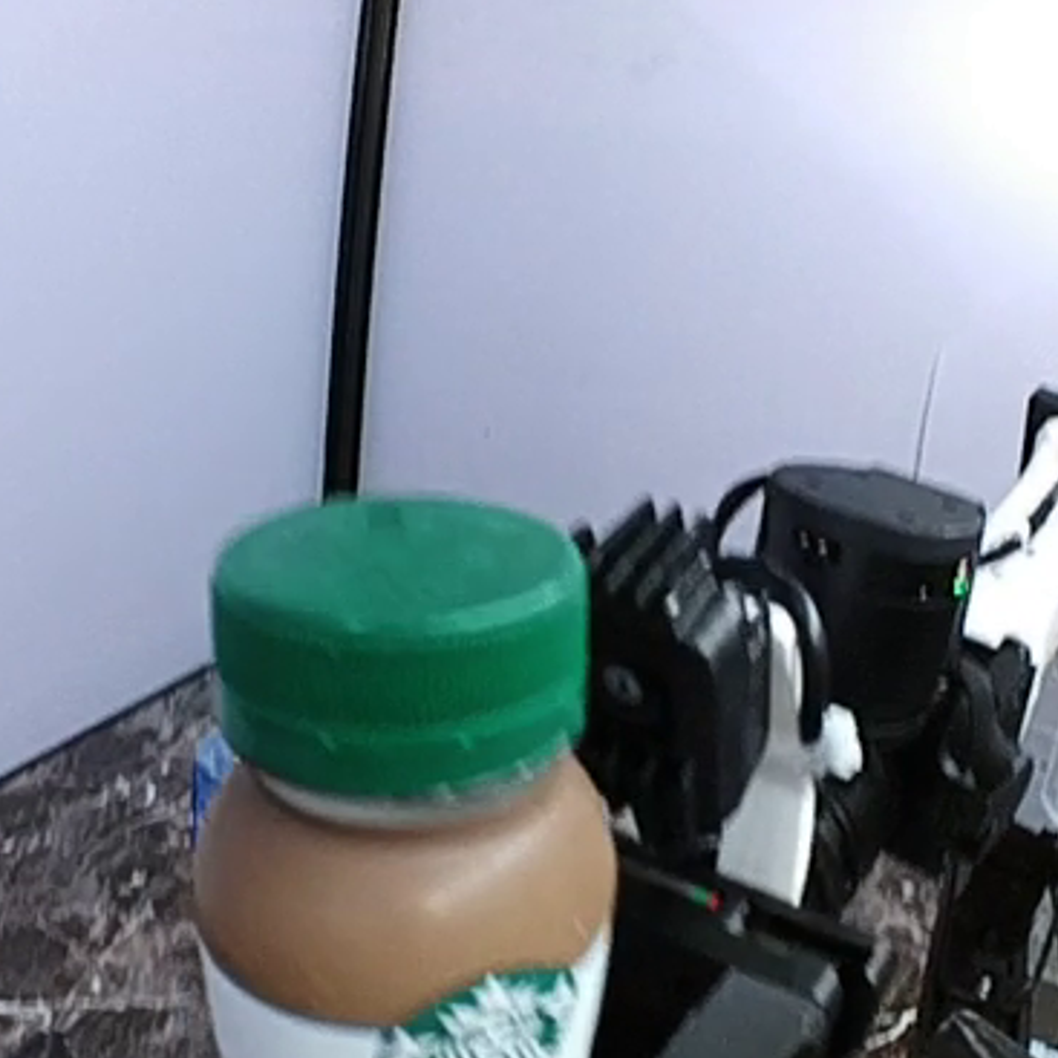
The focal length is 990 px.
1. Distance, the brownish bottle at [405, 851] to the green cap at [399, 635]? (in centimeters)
2.5 centimeters
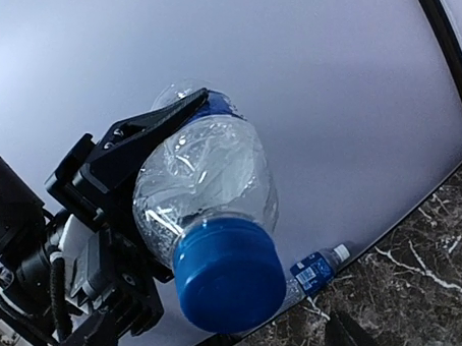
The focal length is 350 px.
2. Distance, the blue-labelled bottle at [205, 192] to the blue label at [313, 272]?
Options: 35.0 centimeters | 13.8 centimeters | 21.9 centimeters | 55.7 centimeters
55.7 centimeters
